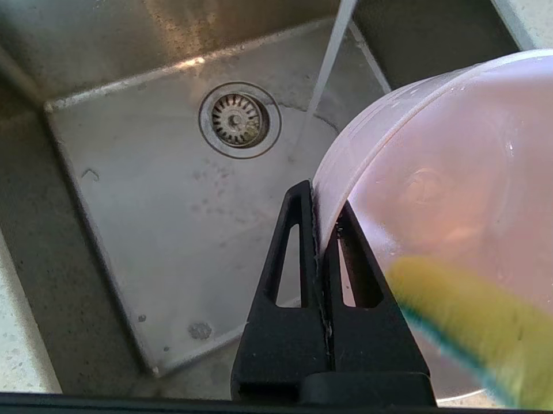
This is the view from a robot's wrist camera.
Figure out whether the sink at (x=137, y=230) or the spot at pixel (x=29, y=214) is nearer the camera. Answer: The spot at pixel (x=29, y=214)
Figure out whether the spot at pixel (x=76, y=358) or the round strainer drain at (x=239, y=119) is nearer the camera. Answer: The spot at pixel (x=76, y=358)
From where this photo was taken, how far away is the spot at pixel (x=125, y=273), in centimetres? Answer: ~46.0 centimetres
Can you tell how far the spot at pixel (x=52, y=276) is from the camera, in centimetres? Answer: ~31.7 centimetres
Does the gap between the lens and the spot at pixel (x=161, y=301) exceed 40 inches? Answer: No
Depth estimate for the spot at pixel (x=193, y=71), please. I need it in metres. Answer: ~0.543 metres
